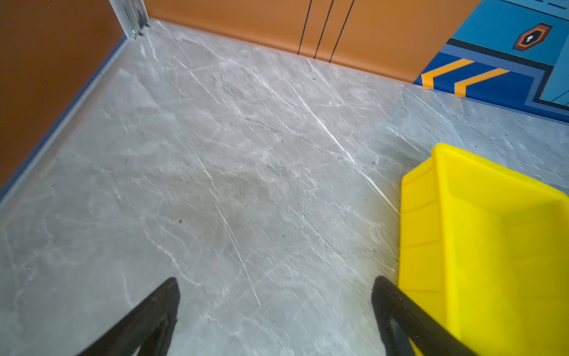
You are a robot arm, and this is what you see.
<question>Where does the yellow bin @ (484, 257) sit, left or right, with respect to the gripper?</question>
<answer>right</answer>
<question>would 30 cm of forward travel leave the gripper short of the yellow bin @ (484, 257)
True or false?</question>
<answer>false</answer>
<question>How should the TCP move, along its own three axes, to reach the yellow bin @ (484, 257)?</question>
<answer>28.5 cm right / 13.0 cm down / 13.2 cm forward</answer>
